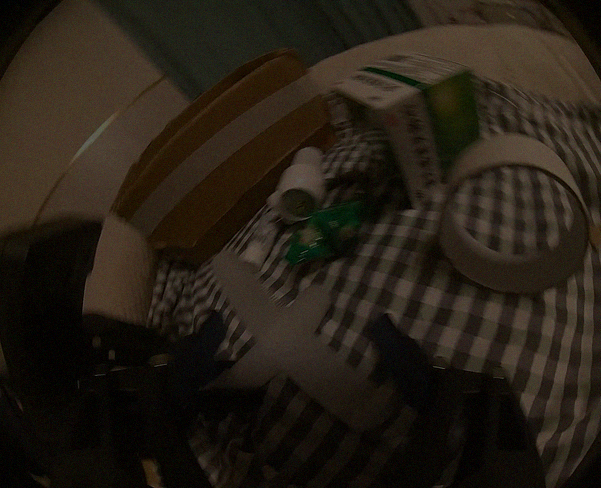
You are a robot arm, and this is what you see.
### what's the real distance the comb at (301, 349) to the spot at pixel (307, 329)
1.4 centimeters

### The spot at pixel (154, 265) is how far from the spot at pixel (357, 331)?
31.6 centimeters

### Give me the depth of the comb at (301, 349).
13.5 centimeters

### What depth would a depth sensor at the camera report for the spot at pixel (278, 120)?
22.5 centimeters

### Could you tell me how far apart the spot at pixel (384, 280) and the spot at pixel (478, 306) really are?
6.0 centimeters

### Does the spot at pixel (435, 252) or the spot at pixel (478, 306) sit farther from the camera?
the spot at pixel (435, 252)

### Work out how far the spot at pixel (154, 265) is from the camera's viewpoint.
30.6 centimeters

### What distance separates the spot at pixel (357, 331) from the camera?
12.7 centimeters

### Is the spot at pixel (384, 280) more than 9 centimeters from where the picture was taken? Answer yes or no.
yes

